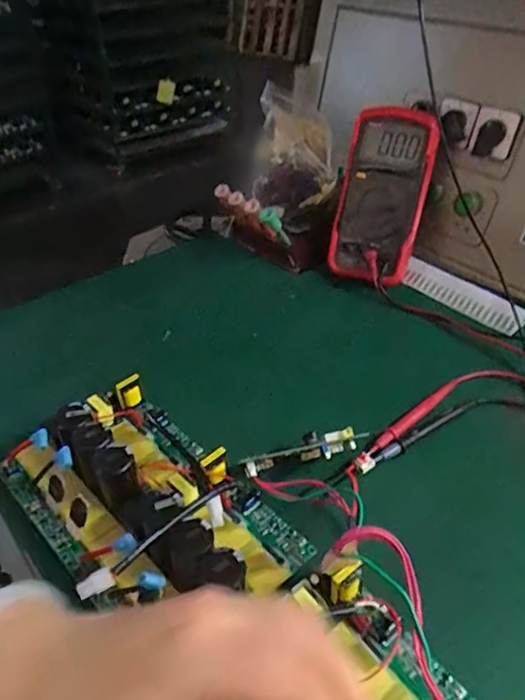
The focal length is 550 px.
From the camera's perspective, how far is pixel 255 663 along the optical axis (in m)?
0.194

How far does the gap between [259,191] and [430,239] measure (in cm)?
22.6

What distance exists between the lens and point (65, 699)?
0.661 ft

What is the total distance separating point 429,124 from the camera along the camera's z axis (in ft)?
1.964

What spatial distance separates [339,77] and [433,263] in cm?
27.7

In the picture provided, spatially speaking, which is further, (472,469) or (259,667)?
(472,469)

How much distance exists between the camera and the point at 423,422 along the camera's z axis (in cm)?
49.4

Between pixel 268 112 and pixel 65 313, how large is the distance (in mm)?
341

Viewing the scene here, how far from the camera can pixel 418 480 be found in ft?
1.483

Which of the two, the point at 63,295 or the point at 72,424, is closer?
the point at 72,424

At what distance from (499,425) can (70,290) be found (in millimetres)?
515

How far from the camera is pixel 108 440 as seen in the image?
429mm

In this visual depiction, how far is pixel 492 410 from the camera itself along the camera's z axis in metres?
0.507

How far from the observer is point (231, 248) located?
2.541 ft

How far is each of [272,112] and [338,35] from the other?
0.154 m

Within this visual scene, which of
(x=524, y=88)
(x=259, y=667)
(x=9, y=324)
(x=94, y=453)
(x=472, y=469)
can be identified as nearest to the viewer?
(x=259, y=667)

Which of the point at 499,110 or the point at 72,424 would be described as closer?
the point at 72,424

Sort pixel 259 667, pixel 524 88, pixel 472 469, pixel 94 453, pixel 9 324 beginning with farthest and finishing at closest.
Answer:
pixel 9 324 > pixel 524 88 > pixel 472 469 > pixel 94 453 > pixel 259 667

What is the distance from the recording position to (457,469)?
1.508ft

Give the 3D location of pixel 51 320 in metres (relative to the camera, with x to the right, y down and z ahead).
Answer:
(-0.256, -0.035, 0.667)

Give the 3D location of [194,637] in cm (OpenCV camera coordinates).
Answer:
(-2.5, 10.5, 20.0)

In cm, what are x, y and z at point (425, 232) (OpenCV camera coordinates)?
(19.9, -14.3, 66.8)

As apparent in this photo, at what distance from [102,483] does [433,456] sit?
0.890 ft
